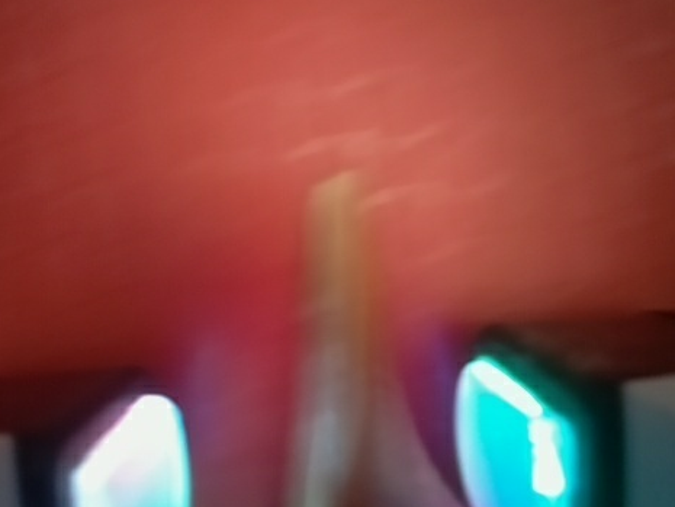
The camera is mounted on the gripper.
The estimated depth of pixel [385, 347] from the camera is 7 cm.
The segment joining pixel [5, 118] and pixel [459, 185] has a length of 7 cm.
The segment joining pixel [195, 45] and pixel [521, 119] has a length of 5 cm.
Looking through the camera, pixel [636, 3] is about 7 cm away.
Pixel [521, 119] is at a depth of 7 cm.
The estimated depth of pixel [195, 45] from the camera is 7 cm.
